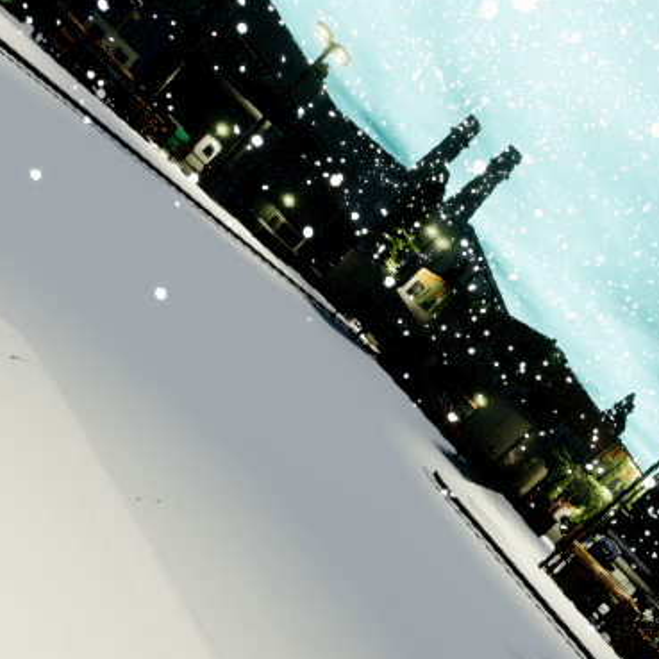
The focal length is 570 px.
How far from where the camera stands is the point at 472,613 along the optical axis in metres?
10.3

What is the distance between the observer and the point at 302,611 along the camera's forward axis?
583 cm

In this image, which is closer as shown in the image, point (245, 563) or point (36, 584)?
point (36, 584)

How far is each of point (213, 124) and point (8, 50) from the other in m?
15.1

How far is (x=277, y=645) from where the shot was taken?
5031 mm

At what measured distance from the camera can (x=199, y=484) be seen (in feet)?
21.2

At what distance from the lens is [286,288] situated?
2993cm

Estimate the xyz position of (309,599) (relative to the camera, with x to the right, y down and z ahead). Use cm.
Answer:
(-22, 306, 616)

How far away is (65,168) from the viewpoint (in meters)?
13.6

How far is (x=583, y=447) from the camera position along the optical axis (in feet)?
126

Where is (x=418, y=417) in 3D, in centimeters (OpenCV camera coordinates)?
(518, 510, 3202)

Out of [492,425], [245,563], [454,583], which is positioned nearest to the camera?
[245,563]

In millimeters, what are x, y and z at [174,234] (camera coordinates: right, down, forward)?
(-4346, -2565, 17427)

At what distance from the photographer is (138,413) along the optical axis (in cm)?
677

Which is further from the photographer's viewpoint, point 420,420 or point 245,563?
point 420,420

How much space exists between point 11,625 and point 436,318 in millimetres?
44756

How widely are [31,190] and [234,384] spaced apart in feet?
15.1

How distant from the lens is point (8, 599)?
3.17 meters

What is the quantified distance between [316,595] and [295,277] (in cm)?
3018

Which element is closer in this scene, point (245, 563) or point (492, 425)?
point (245, 563)

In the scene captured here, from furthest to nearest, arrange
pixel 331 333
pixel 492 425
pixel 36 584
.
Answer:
1. pixel 331 333
2. pixel 492 425
3. pixel 36 584

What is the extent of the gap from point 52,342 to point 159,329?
3106 millimetres

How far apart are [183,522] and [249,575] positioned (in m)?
0.87
